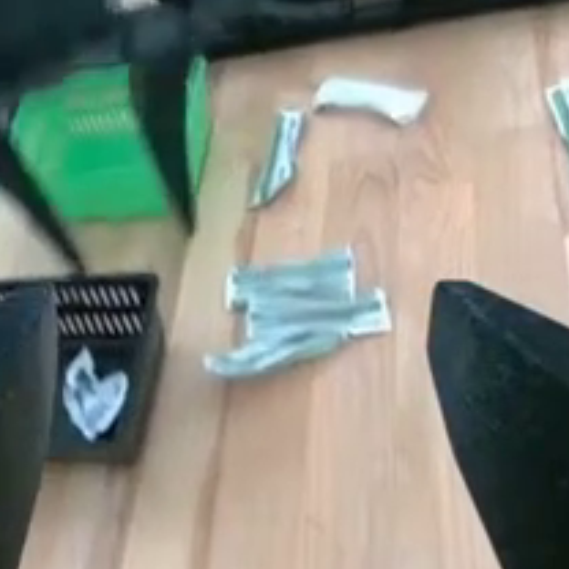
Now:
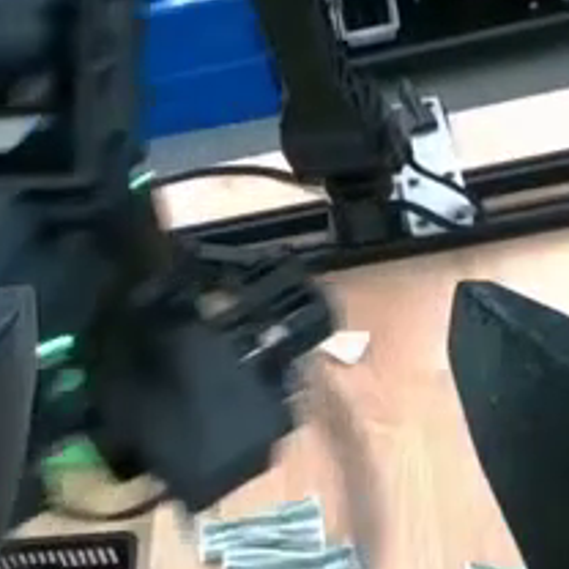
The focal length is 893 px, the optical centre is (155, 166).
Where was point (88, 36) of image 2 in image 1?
moved
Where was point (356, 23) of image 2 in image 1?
out of view
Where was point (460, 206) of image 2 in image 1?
out of view
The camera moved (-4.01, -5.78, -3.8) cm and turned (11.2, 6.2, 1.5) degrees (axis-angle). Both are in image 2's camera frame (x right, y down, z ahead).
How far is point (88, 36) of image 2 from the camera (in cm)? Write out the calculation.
In image 1: it moved, so can't triangulate
Depth by eye ~ 29.4 cm
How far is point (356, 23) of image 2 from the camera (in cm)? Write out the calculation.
In image 1: out of view, so can't triangulate
Depth by eye ~ 226.4 cm
